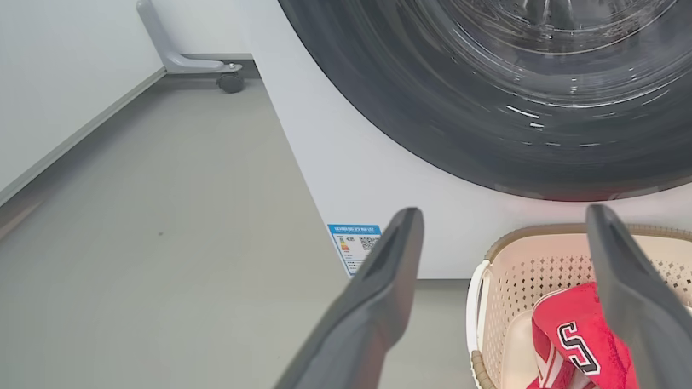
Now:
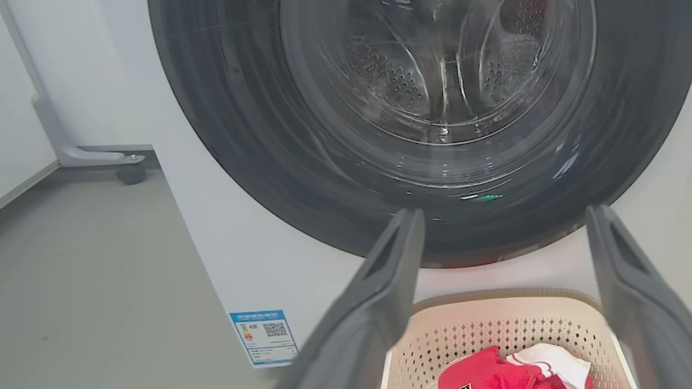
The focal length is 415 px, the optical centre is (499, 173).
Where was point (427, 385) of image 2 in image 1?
[518, 313]
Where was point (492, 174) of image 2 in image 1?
[618, 89]
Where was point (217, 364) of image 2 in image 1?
[316, 270]
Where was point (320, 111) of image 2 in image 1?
[423, 4]
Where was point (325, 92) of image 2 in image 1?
out of view
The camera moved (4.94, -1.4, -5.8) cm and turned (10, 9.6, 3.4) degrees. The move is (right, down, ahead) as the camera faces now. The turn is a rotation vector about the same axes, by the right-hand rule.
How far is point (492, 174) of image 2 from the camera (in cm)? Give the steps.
In image 1: (618, 89)
Lens distortion: small
Corrected for the turn = (618, 89) rotated by (-10, -9.6, -3.4) degrees = (541, 160)
Disparity in x = 541 − 492 = 49 px
Pixels from centre = 541 − 499 = 42 px
Depth = (focal length × move right − pixels from centre × move ahead) / disparity = (415 × 4.94 − 42 × (-5.8)) / 49 = (2050.1 − (-243.6)) / 49 = 2293.7 / 49 = 46.8 cm
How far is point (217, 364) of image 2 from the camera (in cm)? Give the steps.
In image 1: (316, 270)
Lens distortion: too large to triangulate
Depth by eye ≈ 52.8 cm
